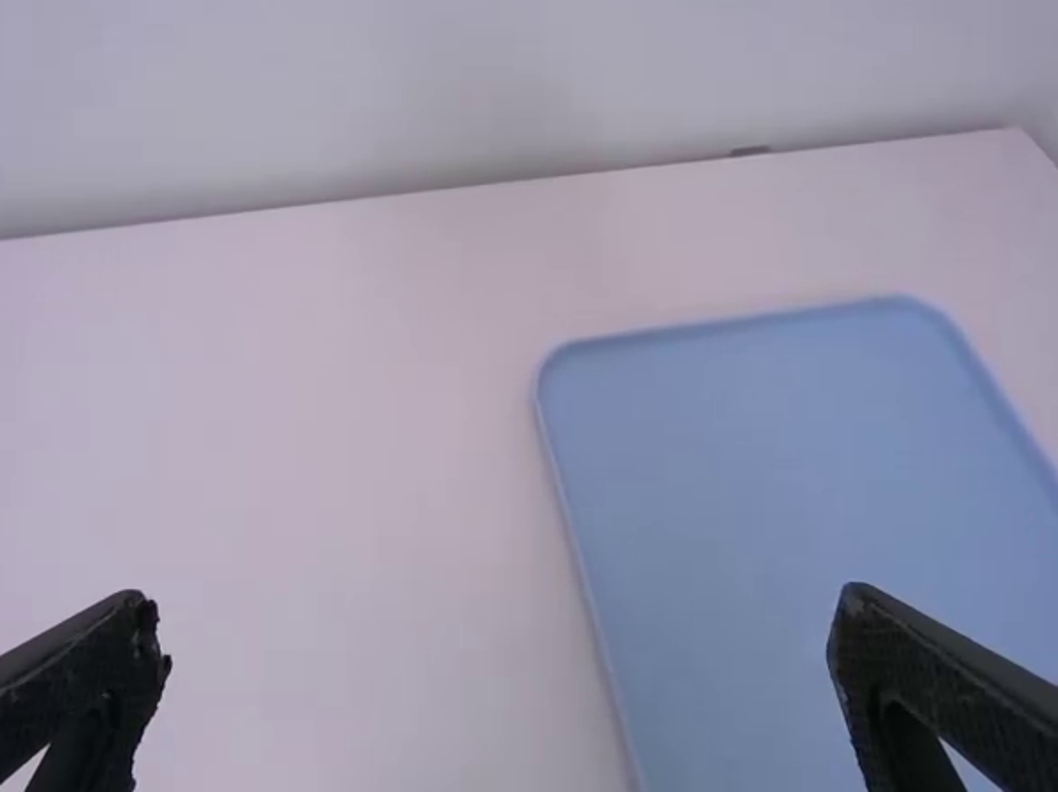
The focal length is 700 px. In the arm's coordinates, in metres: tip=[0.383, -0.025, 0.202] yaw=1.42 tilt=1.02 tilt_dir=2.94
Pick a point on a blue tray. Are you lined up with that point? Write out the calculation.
Blue tray: at (756, 463)
Where the gripper would land if lowered straight down: (459, 752)
Error right in the picture ≈ 0.159 m
Error up in the picture ≈ 0.137 m
Picture right, in the arm's axes = (cos(yaw), sin(yaw)) = (cos(1.42), sin(1.42)) = (0.150, 0.989)
Picture up, in the arm's axes = (-sin(yaw), cos(yaw)) = (-0.989, 0.150)
Move = error right × picture right + error up × picture up = 0.159 × (0.150, 0.989) + 0.137 × (-0.989, 0.150) = (-0.112, 0.178) m
New position = tip + move = (0.383, -0.025) + (-0.112, 0.178) = (0.271, 0.153) m
Distance to move = √((-0.112)² + 0.178²) = 0.210 m
Lined up (within 0.02 m)? 0.210 ≥ 0.02, so no
